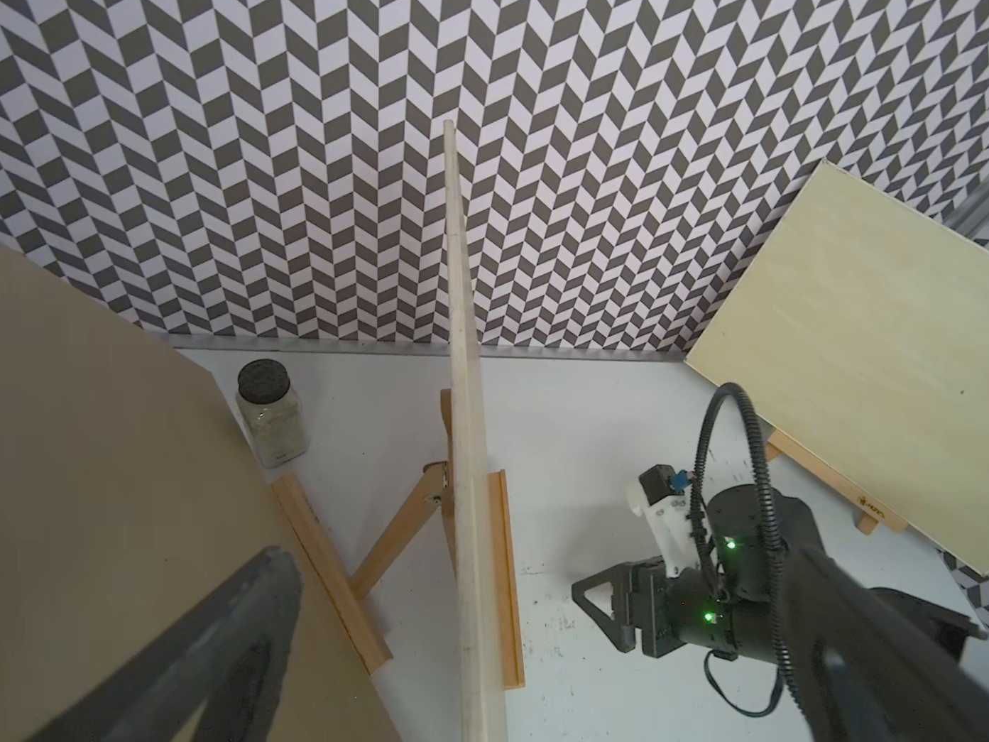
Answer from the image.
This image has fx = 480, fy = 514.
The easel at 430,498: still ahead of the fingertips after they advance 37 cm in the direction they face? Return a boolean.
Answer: false
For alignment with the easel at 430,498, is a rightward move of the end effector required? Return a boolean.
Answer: false
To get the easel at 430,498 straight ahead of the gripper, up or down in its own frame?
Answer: down
